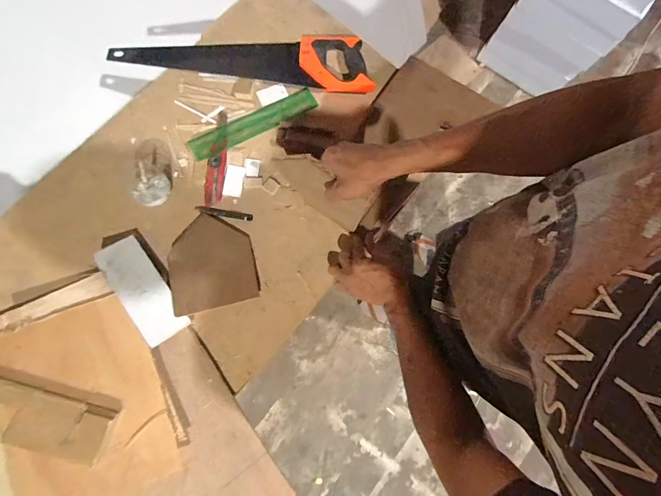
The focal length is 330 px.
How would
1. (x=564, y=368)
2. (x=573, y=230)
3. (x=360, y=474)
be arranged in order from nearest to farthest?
(x=564, y=368) → (x=573, y=230) → (x=360, y=474)

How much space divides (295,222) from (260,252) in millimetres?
82

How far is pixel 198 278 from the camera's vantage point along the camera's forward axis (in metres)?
0.549

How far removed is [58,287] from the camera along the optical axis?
532 millimetres

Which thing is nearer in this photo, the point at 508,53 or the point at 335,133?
the point at 335,133

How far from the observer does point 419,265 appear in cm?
126.7

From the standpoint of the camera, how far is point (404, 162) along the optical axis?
393mm

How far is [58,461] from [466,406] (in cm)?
52.6

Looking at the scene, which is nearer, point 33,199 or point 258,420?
point 33,199

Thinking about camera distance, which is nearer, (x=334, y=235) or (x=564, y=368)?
(x=564, y=368)

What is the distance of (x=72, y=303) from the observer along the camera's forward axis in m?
0.522

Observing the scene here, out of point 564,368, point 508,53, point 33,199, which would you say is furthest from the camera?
point 508,53

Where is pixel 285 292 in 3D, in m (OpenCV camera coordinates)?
(-0.076, 0.076, 0.562)

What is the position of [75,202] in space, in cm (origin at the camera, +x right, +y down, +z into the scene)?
(-44.9, -8.0, 58.6)

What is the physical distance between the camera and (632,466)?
15.0cm

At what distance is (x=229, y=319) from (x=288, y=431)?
0.837m

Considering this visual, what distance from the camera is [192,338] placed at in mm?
536

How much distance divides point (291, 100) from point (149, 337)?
48.6cm

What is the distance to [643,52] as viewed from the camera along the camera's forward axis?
1471mm

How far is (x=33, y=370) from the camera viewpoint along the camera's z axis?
477 mm

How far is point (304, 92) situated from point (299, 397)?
1.046 meters

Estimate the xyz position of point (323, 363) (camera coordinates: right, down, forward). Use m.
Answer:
(-0.025, 0.438, 1.265)

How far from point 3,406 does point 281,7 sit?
84.3cm
